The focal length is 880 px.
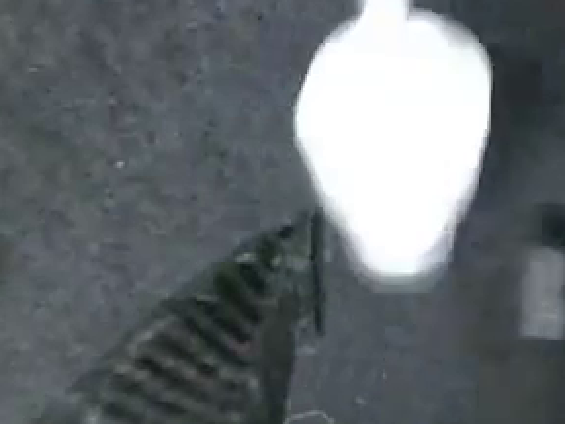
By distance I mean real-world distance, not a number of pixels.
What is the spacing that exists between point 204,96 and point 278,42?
0.69 inches

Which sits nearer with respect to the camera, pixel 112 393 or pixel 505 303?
pixel 112 393

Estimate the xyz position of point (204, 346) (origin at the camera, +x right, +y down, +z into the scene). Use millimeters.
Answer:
(-9, 16, 108)

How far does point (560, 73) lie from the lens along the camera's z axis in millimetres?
144

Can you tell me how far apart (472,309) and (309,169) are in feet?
0.14

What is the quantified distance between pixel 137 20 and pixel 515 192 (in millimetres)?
73

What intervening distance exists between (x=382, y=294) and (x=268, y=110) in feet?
0.14

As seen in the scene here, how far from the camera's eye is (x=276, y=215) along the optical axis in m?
0.17

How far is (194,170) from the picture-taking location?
16.8 cm

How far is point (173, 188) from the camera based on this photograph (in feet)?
0.56

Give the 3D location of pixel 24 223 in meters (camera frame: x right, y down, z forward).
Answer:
(-0.049, 0.002, 0.181)

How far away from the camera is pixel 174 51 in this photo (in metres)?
0.16

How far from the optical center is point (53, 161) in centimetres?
17.3

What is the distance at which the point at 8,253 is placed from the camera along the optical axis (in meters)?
0.18

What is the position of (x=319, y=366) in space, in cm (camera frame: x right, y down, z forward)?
(0.8, 3.2, 18.6)

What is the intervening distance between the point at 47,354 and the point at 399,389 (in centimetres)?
7.3

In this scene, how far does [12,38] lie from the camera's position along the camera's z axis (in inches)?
6.38

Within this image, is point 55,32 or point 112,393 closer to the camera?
point 112,393

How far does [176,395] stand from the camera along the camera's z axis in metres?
0.10

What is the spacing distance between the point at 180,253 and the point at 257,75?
0.134 ft

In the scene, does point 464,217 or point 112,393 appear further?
point 464,217
